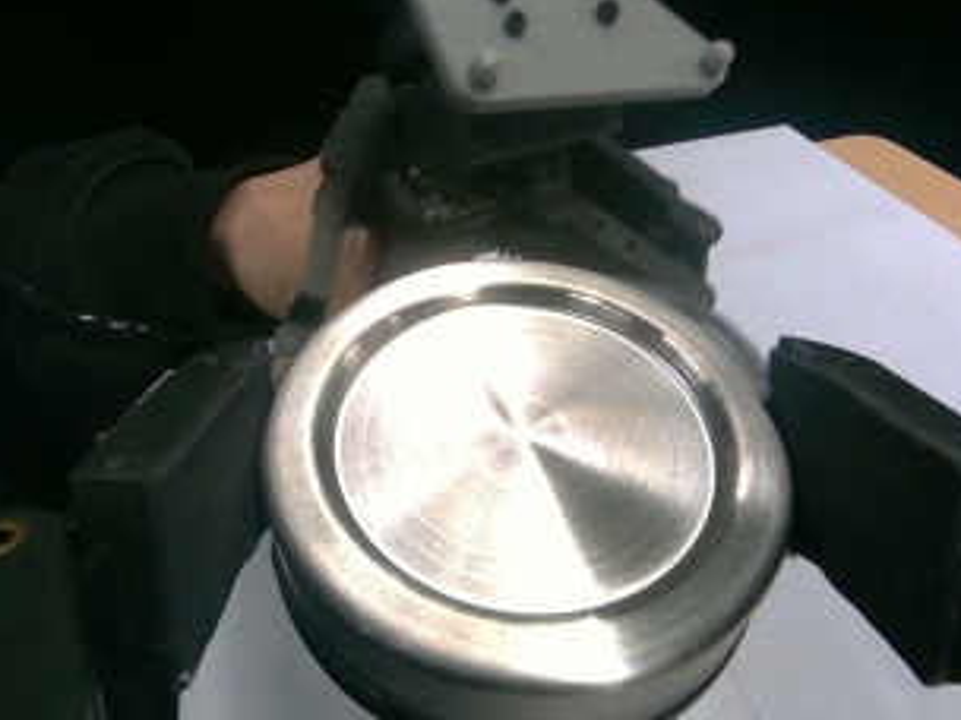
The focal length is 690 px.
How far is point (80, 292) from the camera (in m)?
0.25
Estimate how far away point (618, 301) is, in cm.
9.9
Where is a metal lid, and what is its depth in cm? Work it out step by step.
Pixel: (529, 481)
Edge pixels: (270, 489), (788, 489)
Size in the image = 788 - 270 = 518 px
Real size ≈ 5.9 cm
Distance from the camera = focal length · real size / size in the image = 690 · 5.9 / 518 = 7.9 cm
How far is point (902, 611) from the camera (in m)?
0.07
